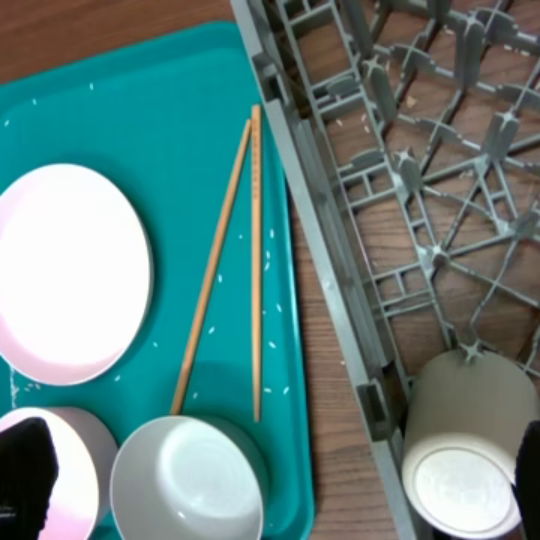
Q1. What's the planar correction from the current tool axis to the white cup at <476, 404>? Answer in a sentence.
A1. It's 9.6 cm to the right and 9.3 cm down in the gripper's frame.

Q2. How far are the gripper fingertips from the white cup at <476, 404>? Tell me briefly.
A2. Approximately 18.2 cm.

